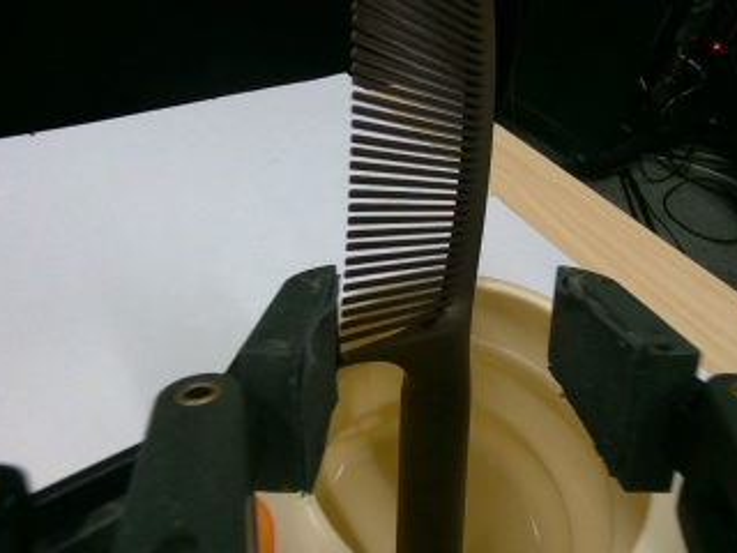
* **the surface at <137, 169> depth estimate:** 33.8 centimeters
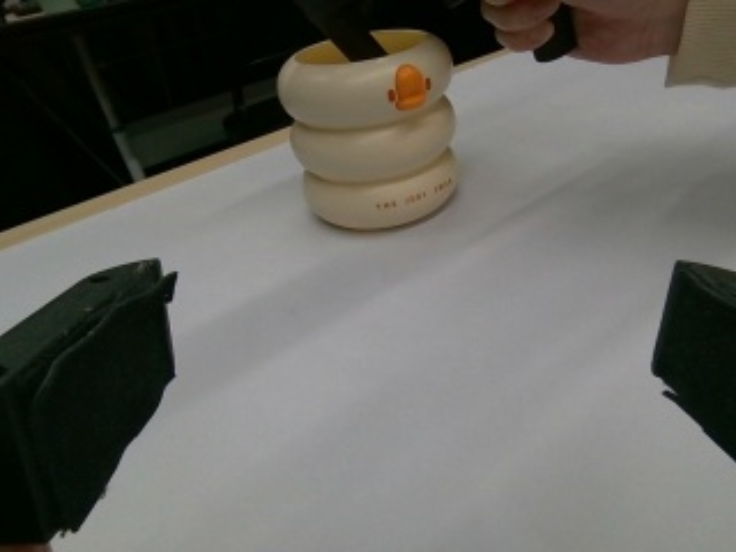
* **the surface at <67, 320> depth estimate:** 6.8 centimeters
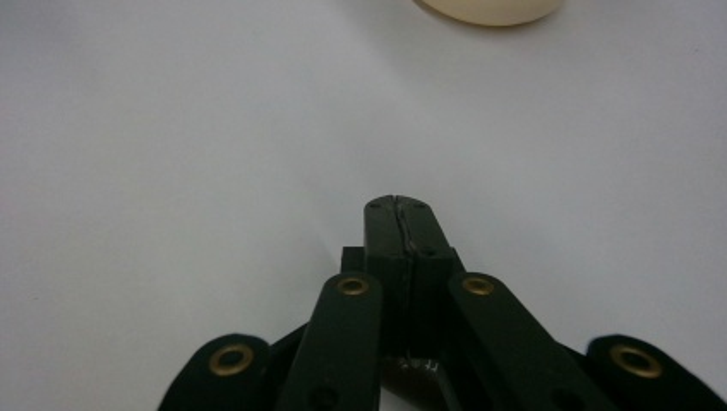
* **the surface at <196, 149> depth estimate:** 15.4 centimeters
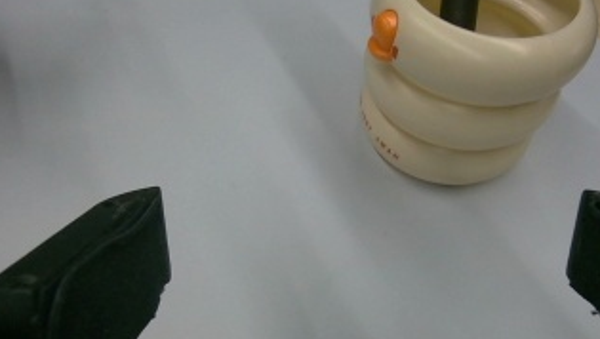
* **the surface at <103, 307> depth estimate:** 6.7 centimeters
